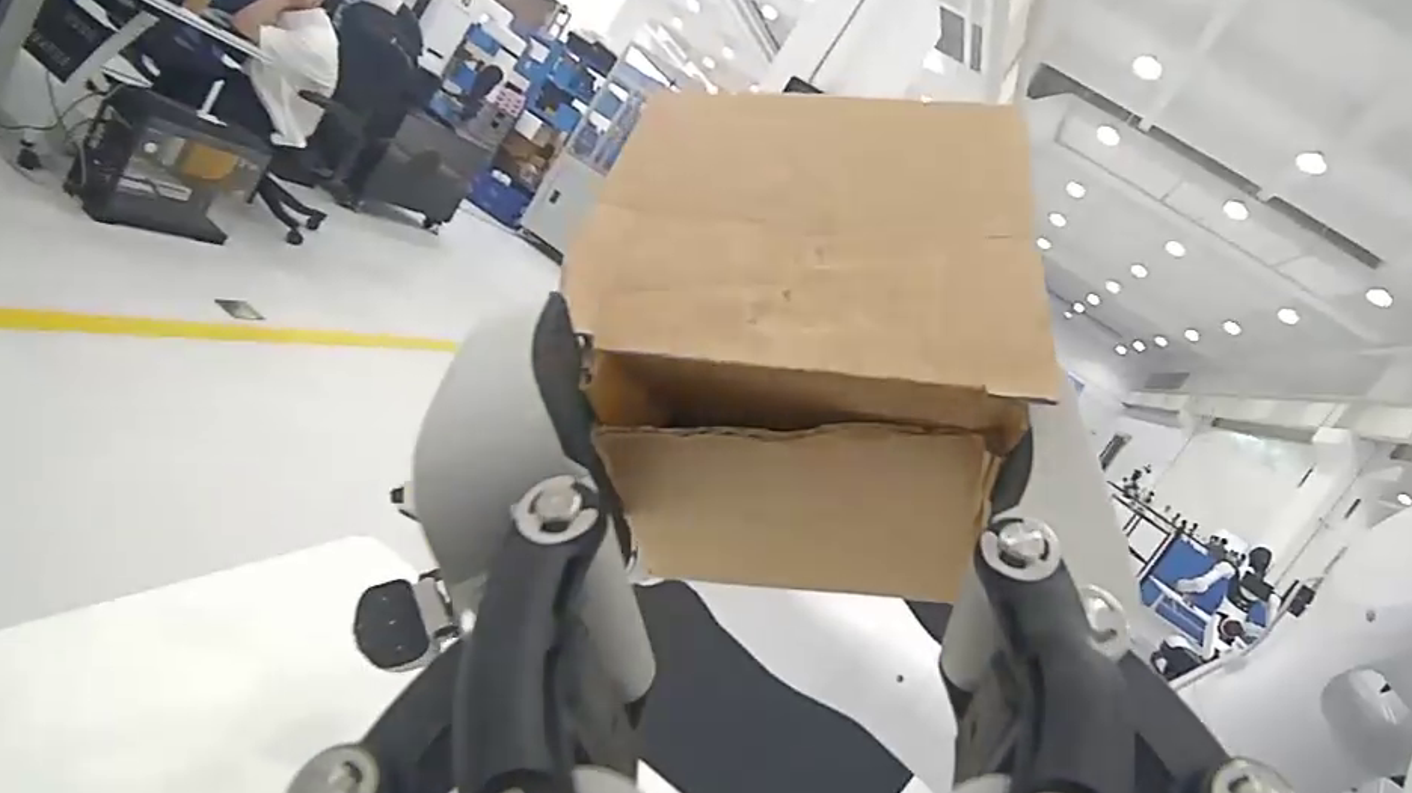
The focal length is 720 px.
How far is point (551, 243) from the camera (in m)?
6.463
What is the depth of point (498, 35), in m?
4.833
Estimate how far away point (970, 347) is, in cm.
10.7
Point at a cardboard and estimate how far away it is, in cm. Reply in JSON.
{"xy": [810, 308], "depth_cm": 11.3}
